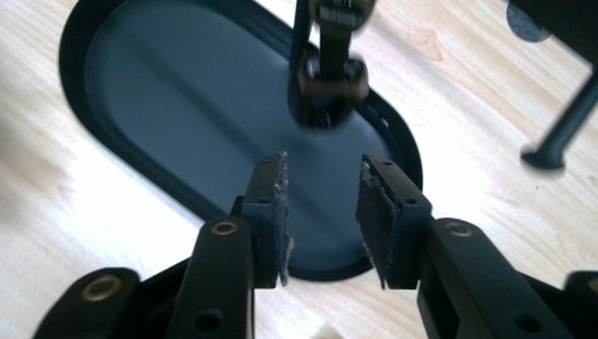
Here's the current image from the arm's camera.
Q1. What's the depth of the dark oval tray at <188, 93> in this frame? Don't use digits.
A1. Two hundred fifty-two millimetres.

